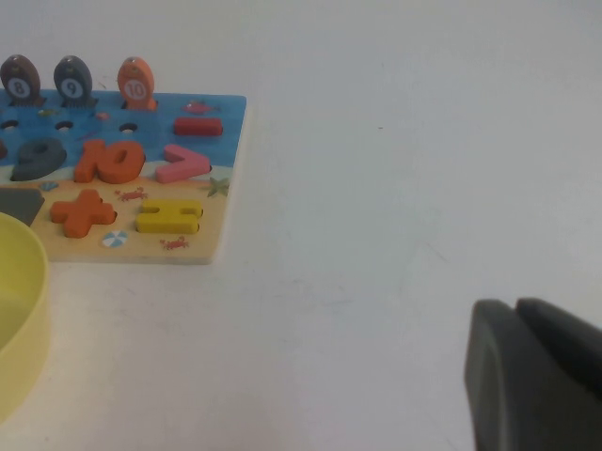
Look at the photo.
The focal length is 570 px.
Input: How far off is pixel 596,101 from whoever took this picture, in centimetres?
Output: Around 44.6cm.
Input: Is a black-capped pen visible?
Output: No.
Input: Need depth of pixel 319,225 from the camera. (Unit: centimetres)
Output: I'd estimate 34.9cm.
